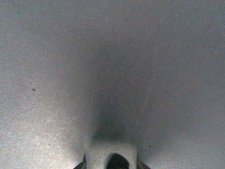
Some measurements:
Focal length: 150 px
Say the depth of the small dark earbud at x=117, y=162. Report lengths in m. Tell me briefly.
=> It's 0.109 meters away.
Depth of the spot at x=0, y=13 from the viewer? Report lengths in m. Tell me briefly.
=> It's about 0.093 meters away.
What's the camera depth reading for the spot at x=68, y=156? Report lengths in m. Tell me briefly.
=> About 0.107 meters from the camera.
Between the small dark earbud at x=117, y=162 and the spot at x=174, y=19, how far is it? Report lengths in m. Tell me briefly.
=> Approximately 0.105 meters.
